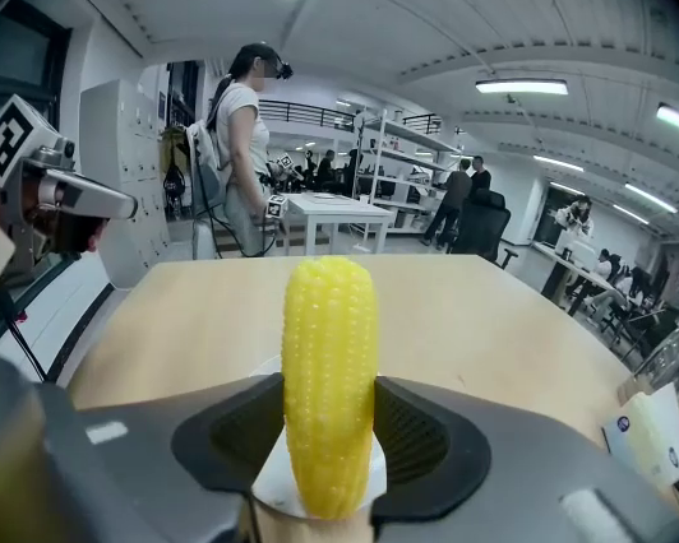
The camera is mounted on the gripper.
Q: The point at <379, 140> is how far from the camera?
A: about 94.7 in
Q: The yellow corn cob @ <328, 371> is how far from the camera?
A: about 3.4 in
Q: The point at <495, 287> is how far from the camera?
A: about 17.0 in
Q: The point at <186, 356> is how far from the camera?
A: about 7.0 in
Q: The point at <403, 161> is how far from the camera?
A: about 124.2 in
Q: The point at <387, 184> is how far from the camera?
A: about 148.9 in
